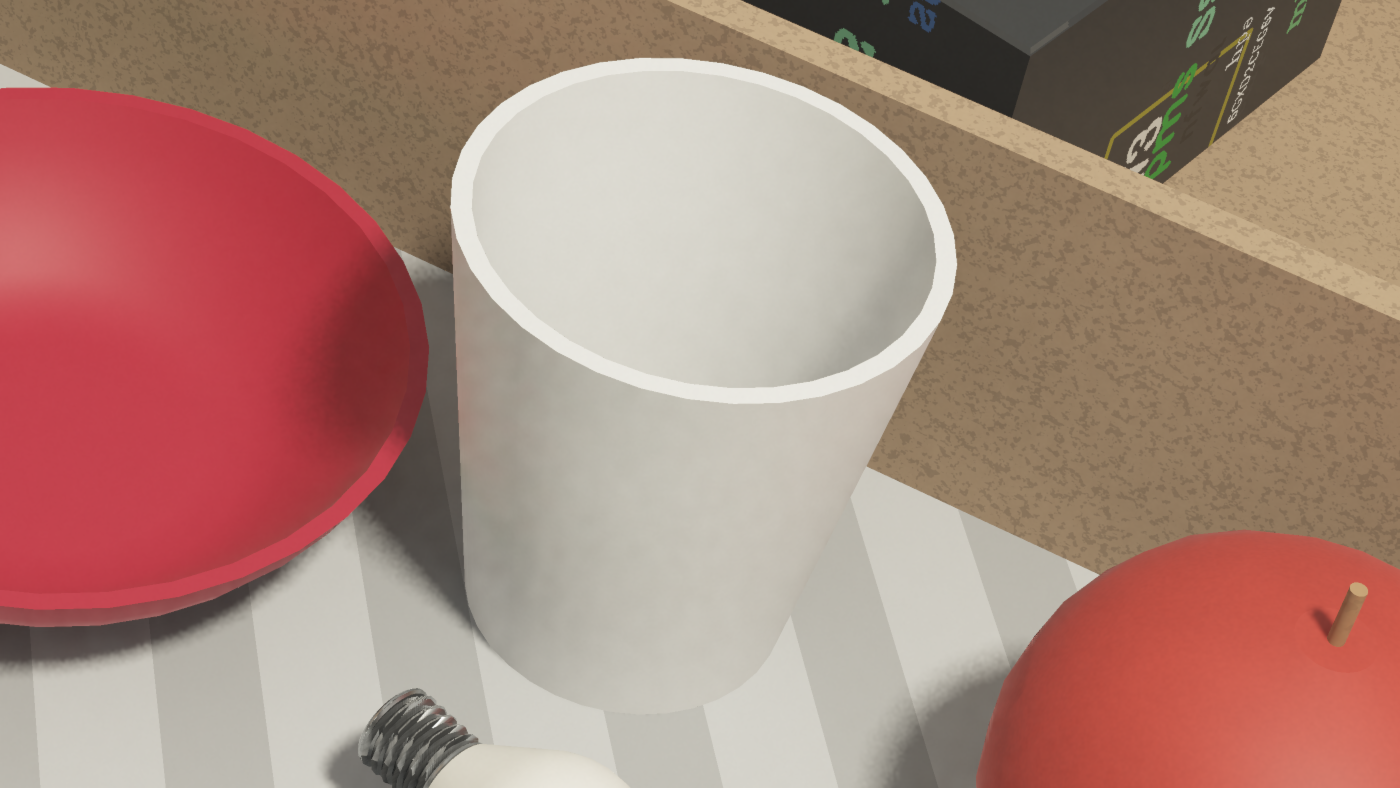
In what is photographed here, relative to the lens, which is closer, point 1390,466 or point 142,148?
point 1390,466

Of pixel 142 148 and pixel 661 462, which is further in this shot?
pixel 142 148

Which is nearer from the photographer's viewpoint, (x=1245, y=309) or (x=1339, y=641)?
(x=1339, y=641)

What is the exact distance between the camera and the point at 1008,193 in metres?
0.506

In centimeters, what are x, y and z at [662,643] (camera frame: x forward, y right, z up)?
(49.1, -0.6, -3.7)

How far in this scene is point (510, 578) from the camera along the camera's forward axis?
0.493 metres

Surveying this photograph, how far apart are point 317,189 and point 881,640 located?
0.387 ft

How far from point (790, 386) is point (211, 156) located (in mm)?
139

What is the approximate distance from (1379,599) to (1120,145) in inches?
6.05

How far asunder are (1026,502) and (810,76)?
0.084 metres

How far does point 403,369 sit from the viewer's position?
51.2cm

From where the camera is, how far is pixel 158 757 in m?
0.486

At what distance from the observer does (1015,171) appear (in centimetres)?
50.3

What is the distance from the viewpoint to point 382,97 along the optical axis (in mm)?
553

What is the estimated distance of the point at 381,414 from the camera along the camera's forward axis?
51.2 centimetres

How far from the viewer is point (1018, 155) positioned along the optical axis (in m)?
0.501

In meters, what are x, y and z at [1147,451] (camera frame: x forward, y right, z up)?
(0.524, 0.072, -0.009)

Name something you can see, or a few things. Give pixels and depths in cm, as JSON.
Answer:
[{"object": "cup", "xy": [689, 279], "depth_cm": 51.6}]
